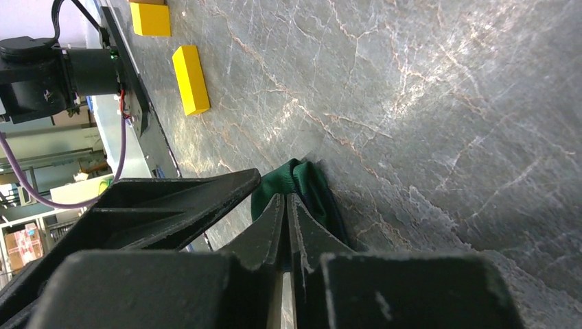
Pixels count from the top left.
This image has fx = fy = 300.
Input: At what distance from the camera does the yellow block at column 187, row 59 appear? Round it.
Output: That's 9 inches.
